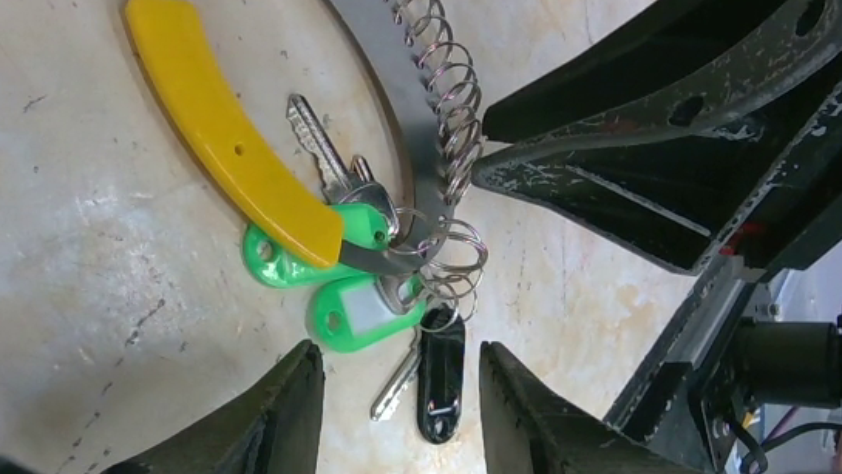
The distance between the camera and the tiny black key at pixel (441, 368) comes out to 21 centimeters.
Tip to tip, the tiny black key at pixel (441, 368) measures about 5 centimeters.
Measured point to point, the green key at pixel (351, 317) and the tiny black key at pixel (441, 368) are 5 centimeters apart.
